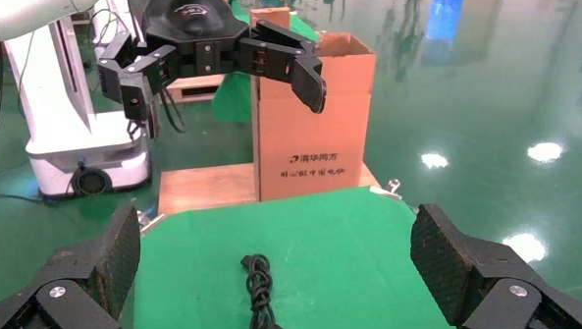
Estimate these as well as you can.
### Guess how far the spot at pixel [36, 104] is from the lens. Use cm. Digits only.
207.2

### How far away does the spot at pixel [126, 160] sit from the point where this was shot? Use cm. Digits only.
232.5

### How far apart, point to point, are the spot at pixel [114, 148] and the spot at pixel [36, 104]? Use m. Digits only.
0.432

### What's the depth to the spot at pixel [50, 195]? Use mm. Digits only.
2282

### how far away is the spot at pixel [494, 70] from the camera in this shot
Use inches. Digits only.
134.6

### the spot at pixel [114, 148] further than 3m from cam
No

